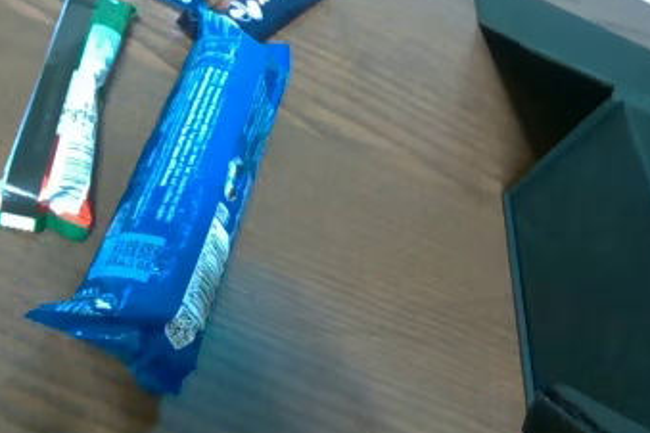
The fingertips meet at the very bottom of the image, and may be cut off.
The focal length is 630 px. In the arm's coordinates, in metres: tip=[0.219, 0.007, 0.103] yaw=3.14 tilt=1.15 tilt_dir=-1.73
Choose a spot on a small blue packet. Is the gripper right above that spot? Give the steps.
Small blue packet: pixel (137, 309)
Where the gripper would land: below the image
Offset right in the image ≈ -0.002 m
Offset up in the image ≈ 0.056 m
Image right, in the arm's axes = (cos(yaw), sin(yaw)) = (cos(3.14), sin(3.14)) = (-1.000, 0.002)
Image up, in the arm's axes = (-sin(yaw), cos(yaw)) = (-0.002, -1.000)
Move = offset right × image right + offset up × image up = -0.002 × (-1.000, 0.002) + 0.056 × (-0.002, -1.000) = (0.002, -0.056) m
Target = tip + move = (0.219, 0.007) + (0.002, -0.056) = (0.221, -0.049) m
Distance to move = √(0.002² + (-0.056)²) = 0.056 m
Lined up (within 0.02 m)? 0.056 ≥ 0.02, so no
